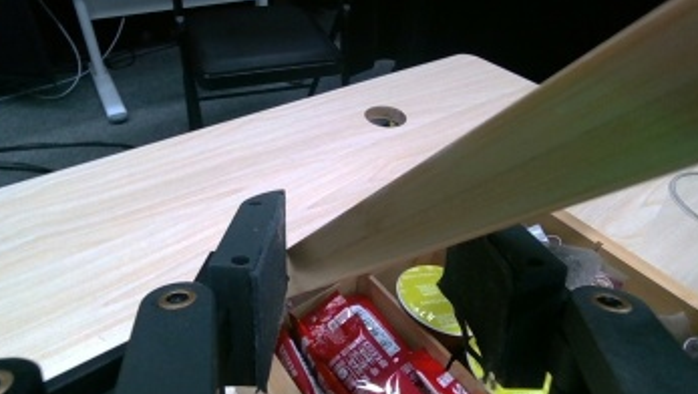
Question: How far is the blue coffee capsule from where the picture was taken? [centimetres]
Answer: Not in this picture

Question: is there a dark chair here
Yes or no?
Answer: Yes

Question: What depth does the camera see point (3, 214) at? [centimetres]
Answer: 35.3

